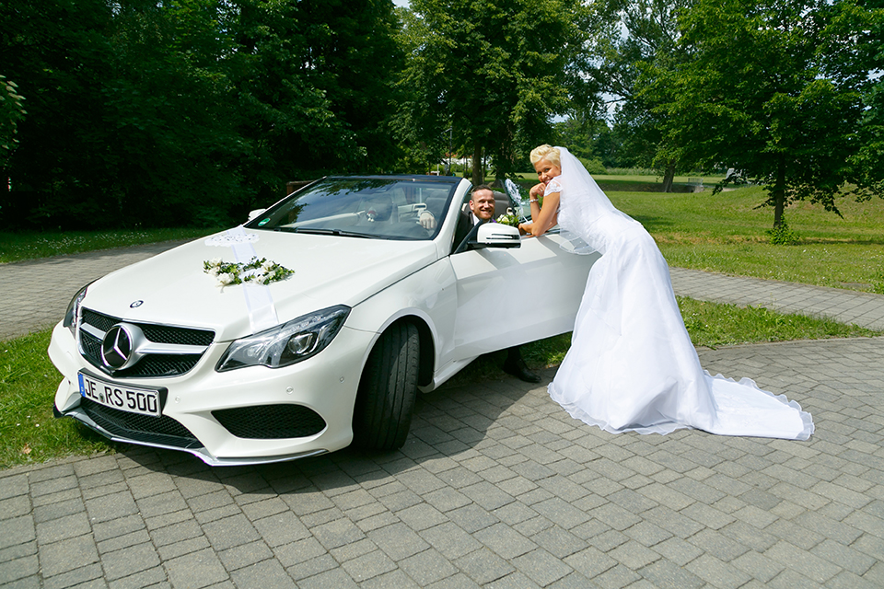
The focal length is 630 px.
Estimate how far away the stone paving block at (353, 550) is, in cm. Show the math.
Edge pixels: (333, 557), (373, 543)
Real size ~ 18.4 cm
Size in pixels = sqrt((373 - 333)**2 + (557 - 543)**2) = 42 px
Distance from the camera = focal length * real size / size in pixels = 630 * 18.4 / 42 = 276.0 cm
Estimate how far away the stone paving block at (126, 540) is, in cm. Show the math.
Edge pixels: (98, 550), (150, 537)
Real size ~ 23.5 cm
Size in pixels = sqrt((150 - 98)**2 + (550 - 537)**2) = 54 px
Distance from the camera = focal length * real size / size in pixels = 630 * 23.5 / 54 = 274.2 cm
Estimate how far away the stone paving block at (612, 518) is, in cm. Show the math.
Edge pixels: (590, 511), (641, 519)
Real size ~ 25.4 cm
Size in pixels = sqrt((641 - 590)**2 + (519 - 511)**2) = 52 px
Distance from the camera = focal length * real size / size in pixels = 630 * 25.4 / 52 = 307.7 cm
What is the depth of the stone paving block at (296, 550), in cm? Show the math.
Edge pixels: (276, 557), (319, 543)
Real size ~ 19.7 cm
Size in pixels = sqrt((319 - 276)**2 + (557 - 543)**2) = 45 px
Distance from the camera = focal length * real size / size in pixels = 630 * 19.7 / 45 = 275.8 cm
